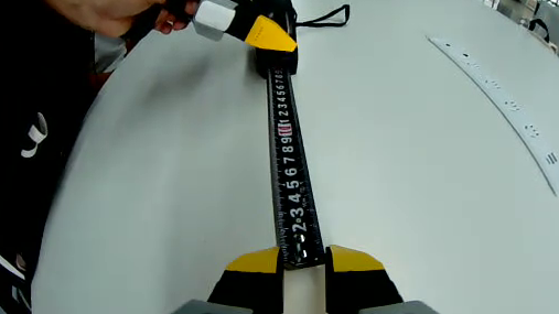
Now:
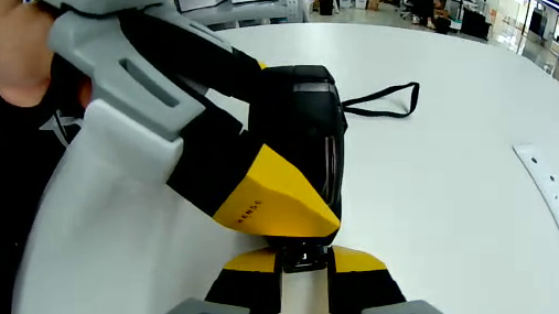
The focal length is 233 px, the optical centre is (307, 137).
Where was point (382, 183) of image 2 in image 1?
[324, 52]
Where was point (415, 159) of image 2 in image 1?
[346, 43]
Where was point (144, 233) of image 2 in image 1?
[183, 96]
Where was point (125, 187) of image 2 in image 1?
[163, 84]
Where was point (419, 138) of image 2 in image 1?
[351, 35]
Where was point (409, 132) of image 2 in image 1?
[344, 33]
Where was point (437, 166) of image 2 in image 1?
[361, 45]
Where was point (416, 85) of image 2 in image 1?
[347, 7]
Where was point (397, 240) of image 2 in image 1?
[333, 72]
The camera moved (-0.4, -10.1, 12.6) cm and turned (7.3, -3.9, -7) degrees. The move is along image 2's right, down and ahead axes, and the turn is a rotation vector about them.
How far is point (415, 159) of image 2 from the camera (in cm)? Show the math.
Match in image 1: (346, 43)
Lens distortion: too large to triangulate
Estimated depth ≈ 18.3 cm
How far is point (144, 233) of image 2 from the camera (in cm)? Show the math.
Match in image 1: (183, 96)
Lens distortion: too large to triangulate
Estimated depth ≈ 12.7 cm
